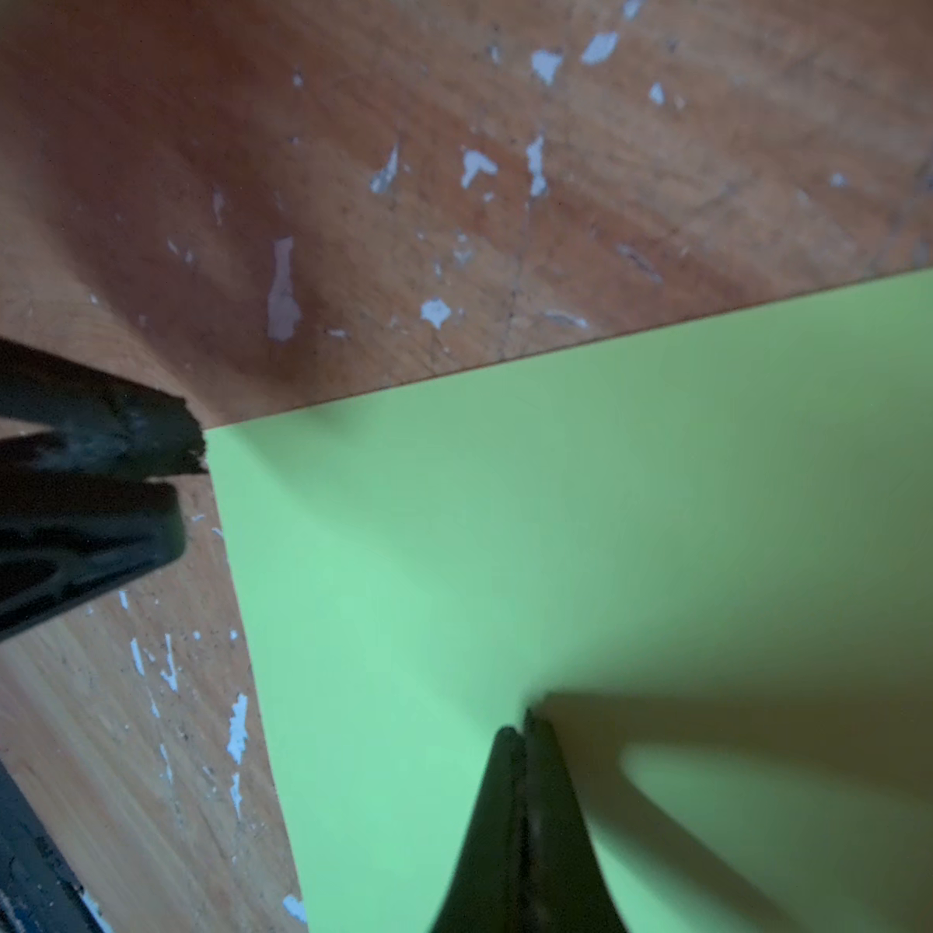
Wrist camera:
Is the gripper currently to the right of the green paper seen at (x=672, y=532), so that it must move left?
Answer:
no
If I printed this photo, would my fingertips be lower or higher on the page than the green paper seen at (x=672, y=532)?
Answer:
The fingertips are lower in the photo.
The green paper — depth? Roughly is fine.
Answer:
81 mm, roughly.
